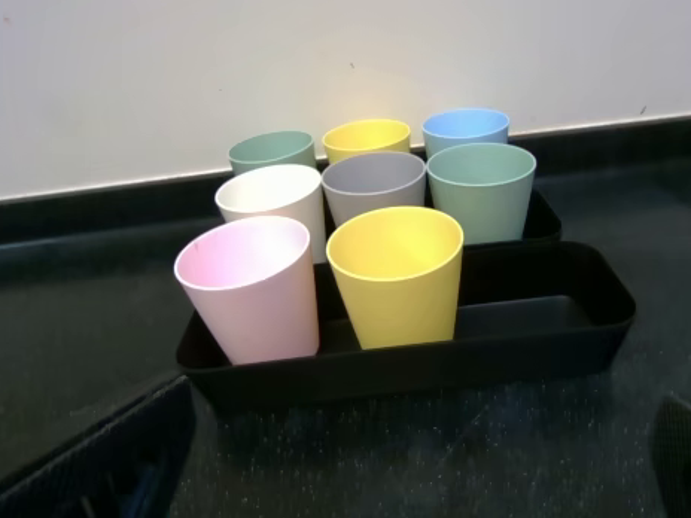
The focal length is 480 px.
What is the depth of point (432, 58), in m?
0.435
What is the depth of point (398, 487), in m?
0.241
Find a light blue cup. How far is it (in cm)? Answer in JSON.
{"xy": [459, 121], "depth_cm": 42.6}
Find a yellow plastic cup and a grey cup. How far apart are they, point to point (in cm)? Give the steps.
Yellow plastic cup: pixel (393, 249), depth: about 30.0 cm
Grey cup: pixel (373, 180), depth: about 38.0 cm
Difference in the image plane: about 5.9 cm
Depth difference = 38.0 - 30.0 = 8.0 cm
Distance = sqrt(difference in the image plane^2 + depth difference^2) = sqrt(5.9^2 + 8.0^2) = 9.9 cm
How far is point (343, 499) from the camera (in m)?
0.239
